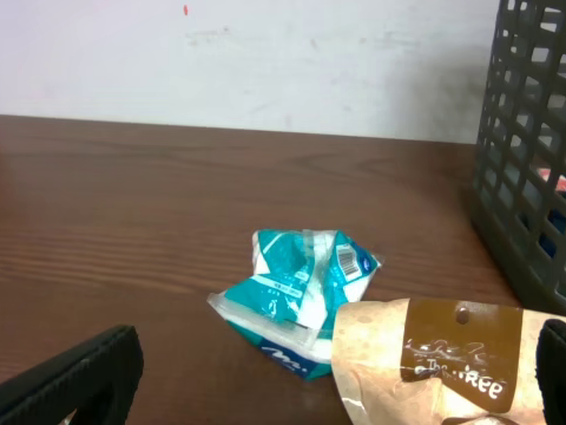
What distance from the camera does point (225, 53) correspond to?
56.8 cm

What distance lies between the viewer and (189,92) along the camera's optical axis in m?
0.609

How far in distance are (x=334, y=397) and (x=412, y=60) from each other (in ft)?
1.526

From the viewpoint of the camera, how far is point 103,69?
610 mm

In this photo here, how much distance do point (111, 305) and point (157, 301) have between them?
0.115 feet

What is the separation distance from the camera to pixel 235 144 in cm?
57.9

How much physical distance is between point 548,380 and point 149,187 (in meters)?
0.465

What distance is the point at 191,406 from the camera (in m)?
0.246

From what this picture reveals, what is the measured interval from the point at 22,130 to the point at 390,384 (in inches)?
25.61

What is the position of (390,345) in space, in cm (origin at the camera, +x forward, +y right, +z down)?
(22.6, 6.6, 8.0)

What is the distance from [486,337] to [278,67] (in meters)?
0.470

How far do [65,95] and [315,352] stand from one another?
0.610 m

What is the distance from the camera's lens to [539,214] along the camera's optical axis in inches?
10.52

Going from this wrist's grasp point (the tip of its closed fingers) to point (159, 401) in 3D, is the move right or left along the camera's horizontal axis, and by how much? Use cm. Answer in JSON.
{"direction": "left", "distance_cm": 8.6}

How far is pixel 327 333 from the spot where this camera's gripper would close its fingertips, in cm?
15.4

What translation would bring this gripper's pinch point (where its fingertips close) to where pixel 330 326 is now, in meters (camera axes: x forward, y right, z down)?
(0.147, 0.022, 0.038)

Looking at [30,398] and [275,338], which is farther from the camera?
[275,338]

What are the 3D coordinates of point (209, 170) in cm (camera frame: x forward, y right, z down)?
(51.1, -9.4, -5.5)

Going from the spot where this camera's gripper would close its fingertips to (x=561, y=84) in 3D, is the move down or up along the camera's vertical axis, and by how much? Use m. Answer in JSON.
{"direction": "up", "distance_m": 0.117}

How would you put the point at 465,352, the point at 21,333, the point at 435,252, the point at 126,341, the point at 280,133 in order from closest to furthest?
the point at 126,341
the point at 465,352
the point at 21,333
the point at 435,252
the point at 280,133

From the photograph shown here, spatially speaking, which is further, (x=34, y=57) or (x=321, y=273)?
(x=34, y=57)

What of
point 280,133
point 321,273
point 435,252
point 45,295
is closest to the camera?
point 321,273

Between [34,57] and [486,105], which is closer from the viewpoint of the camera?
[486,105]

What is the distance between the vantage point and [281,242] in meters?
0.306

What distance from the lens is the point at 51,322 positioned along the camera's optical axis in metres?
0.307

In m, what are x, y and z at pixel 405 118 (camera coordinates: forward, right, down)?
(0.575, 0.189, -0.145)

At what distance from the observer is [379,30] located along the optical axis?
0.516 m
